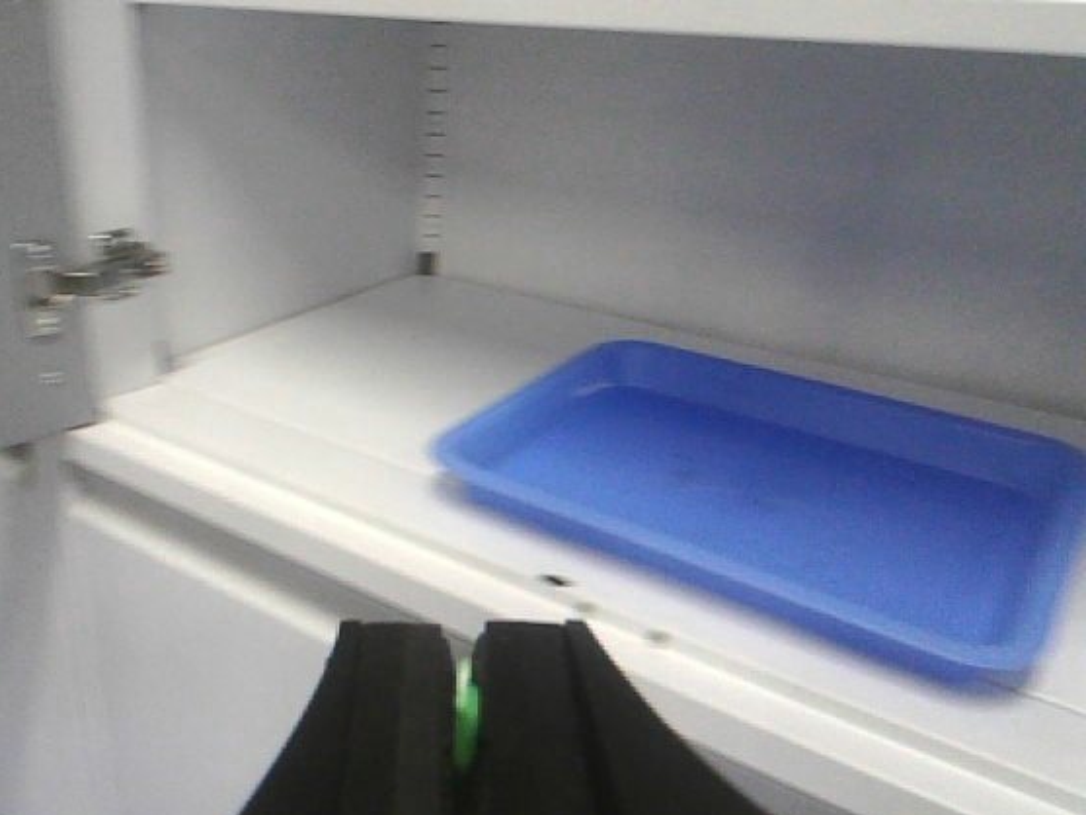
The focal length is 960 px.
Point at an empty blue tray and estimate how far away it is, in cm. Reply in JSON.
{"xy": [773, 488], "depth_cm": 58.8}
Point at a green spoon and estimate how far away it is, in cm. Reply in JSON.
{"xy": [466, 716], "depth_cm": 9.9}
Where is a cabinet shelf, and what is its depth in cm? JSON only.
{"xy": [307, 369], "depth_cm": 75.7}
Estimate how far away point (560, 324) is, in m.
0.862
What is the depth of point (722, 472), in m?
0.604
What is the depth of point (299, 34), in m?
0.775
